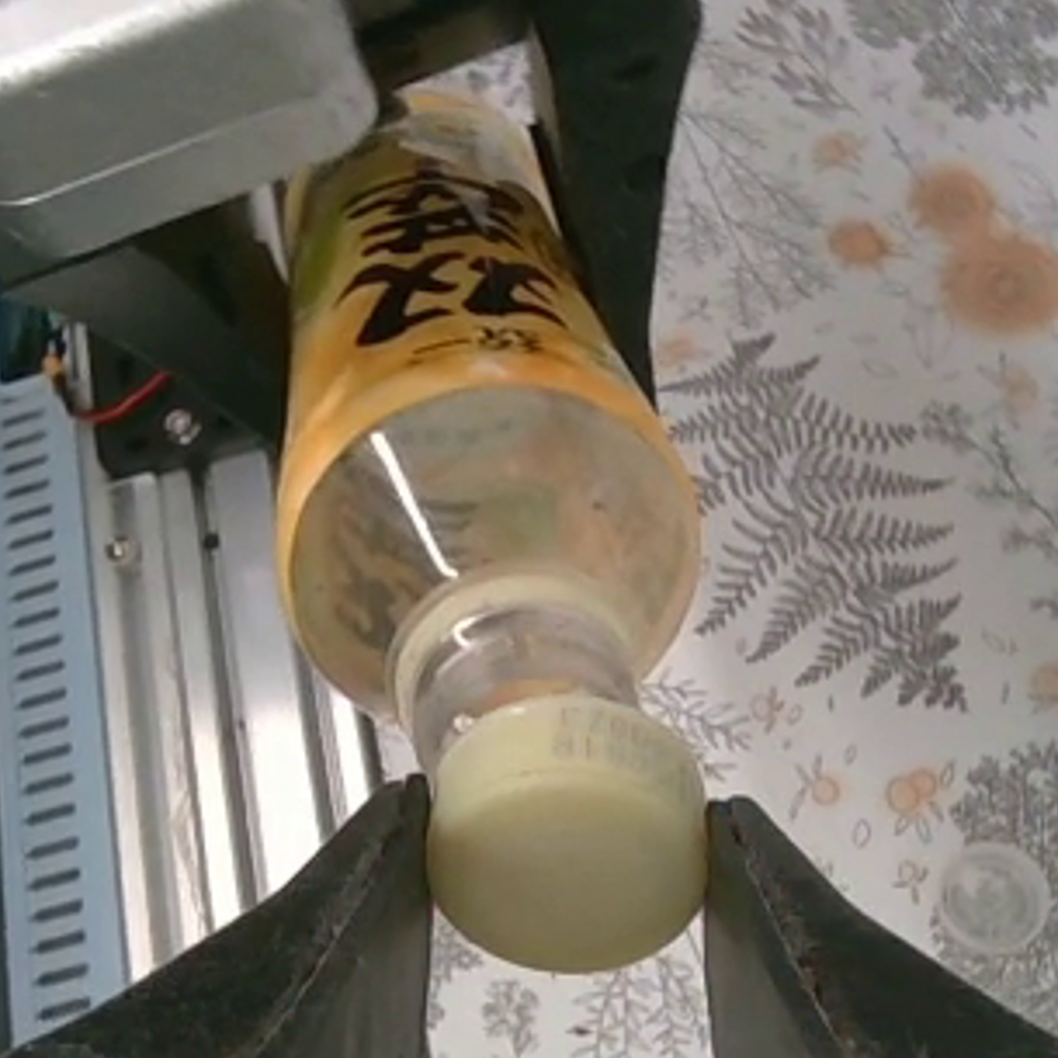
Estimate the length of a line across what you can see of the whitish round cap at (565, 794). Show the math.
True size ≈ 3.0 cm
Endpoints: (565, 698), (565, 973)
Size in pixels = 973 - 698 = 275 px
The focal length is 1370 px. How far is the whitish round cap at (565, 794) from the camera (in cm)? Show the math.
Depth = focal length * true size / size in pixels = 1370 * 3.0 / 275 = 14.9 cm
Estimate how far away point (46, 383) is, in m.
0.536
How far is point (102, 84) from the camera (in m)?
0.128
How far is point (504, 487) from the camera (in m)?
0.176
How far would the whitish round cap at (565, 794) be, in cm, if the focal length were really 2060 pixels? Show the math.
Depth = focal length * true size / size in pixels = 2060 * 3.0 / 275 = 22.5 cm
